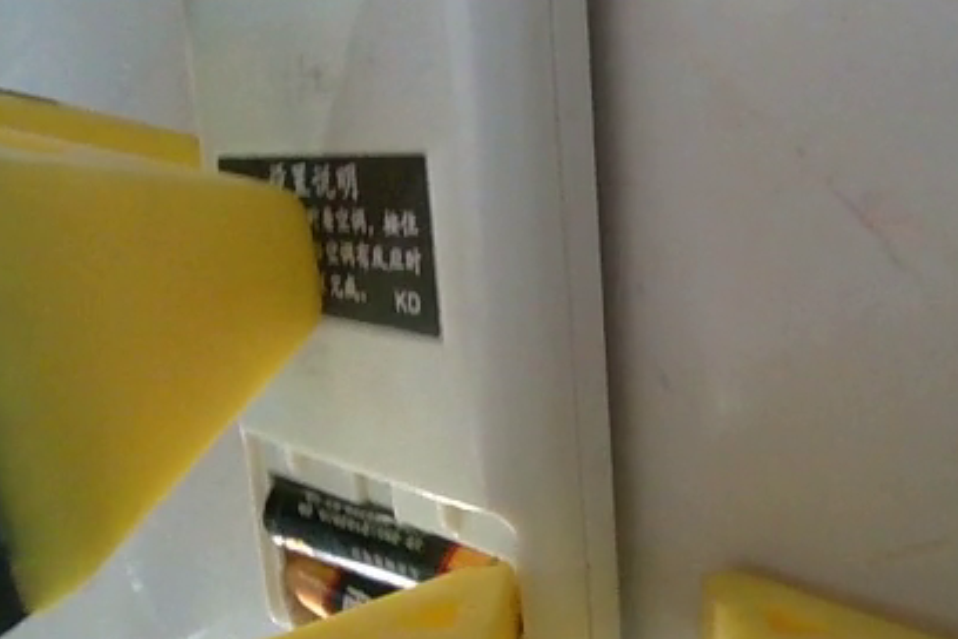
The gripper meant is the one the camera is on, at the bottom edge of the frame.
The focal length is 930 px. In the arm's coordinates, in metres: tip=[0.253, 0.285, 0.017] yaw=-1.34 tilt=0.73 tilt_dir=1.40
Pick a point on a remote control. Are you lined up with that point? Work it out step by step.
Remote control: at (405, 50)
Where the gripper would land, going straight down: (612, 614)
Gap right in the image: about -0.015 m
Gap up in the image: about 0.056 m
Image right, in the arm's axes = (cos(yaw), sin(yaw)) = (cos(-1.34), sin(-1.34)) = (0.229, -0.973)
Image up, in the arm's axes = (-sin(yaw), cos(yaw)) = (0.973, 0.229)
Move = gap right * image right + gap up * image up = -0.015 * (0.229, -0.973) + 0.056 * (0.973, 0.229) = (0.051, 0.027) m
Target = tip + move = (0.253, 0.285) + (0.051, 0.027) = (0.304, 0.312) m
Length of the move = sqrt(0.051^2 + 0.027^2) = 0.058 m
Lined up (within 0.02 m)? 0.058 >= 0.02, so no
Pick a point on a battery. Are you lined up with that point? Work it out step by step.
Battery: at (374, 548)
Where the gripper would land, going straight down: (612, 614)
Gap right in the image: about -0.027 m
Gap up in the image: about 0.001 m
Image right, in the arm's axes = (cos(yaw), sin(yaw)) = (cos(-1.34), sin(-1.34)) = (0.229, -0.973)
Image up, in the arm's axes = (-sin(yaw), cos(yaw)) = (0.973, 0.229)
Move = gap right * image right + gap up * image up = -0.027 * (0.229, -0.973) + 0.001 * (0.973, 0.229) = (-0.005, 0.026) m
Target = tip + move = (0.253, 0.285) + (-0.005, 0.026) = (0.248, 0.311) m
Length of the move = sqrt((-0.005)^2 + 0.026^2) = 0.026 m
Lined up (within 0.02 m)? 0.026 >= 0.02, so no
